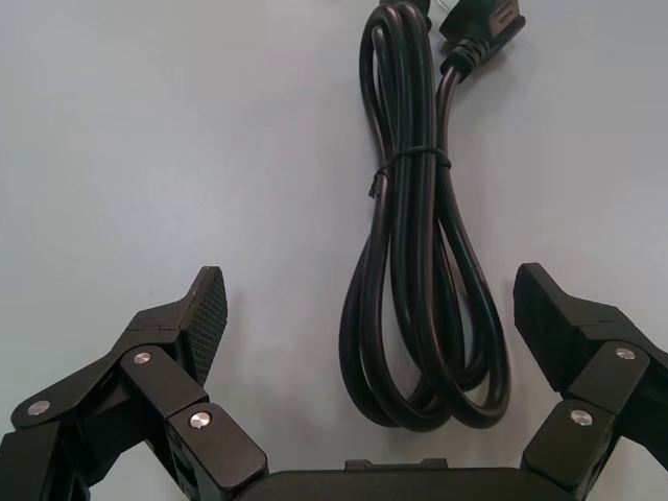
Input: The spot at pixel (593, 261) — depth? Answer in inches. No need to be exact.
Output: About 6 inches.
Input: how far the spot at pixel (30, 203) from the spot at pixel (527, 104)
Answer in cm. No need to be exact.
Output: ~24 centimetres
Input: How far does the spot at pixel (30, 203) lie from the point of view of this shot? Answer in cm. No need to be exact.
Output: 22 centimetres from the camera.
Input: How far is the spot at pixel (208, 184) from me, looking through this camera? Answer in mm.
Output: Depth: 206 millimetres.
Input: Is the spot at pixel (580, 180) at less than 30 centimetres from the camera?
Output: Yes.
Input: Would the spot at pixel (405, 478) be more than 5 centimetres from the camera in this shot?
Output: Yes.
